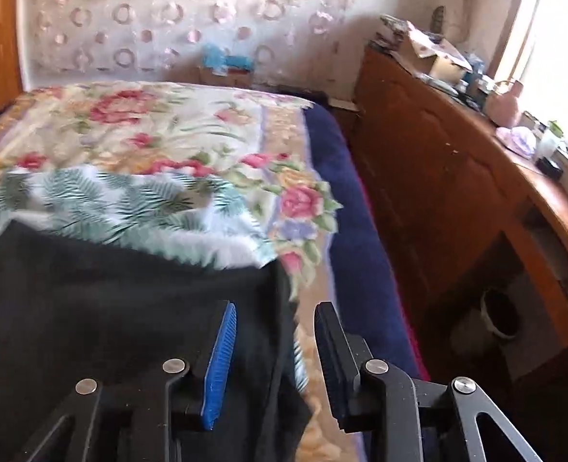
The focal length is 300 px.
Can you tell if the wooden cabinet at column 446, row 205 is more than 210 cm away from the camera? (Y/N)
N
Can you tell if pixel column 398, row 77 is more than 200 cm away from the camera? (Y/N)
N
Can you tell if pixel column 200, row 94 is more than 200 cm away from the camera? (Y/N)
N
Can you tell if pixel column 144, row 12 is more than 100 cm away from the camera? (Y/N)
Y
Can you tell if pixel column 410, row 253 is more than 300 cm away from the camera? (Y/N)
N
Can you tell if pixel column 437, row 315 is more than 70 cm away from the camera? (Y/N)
Y
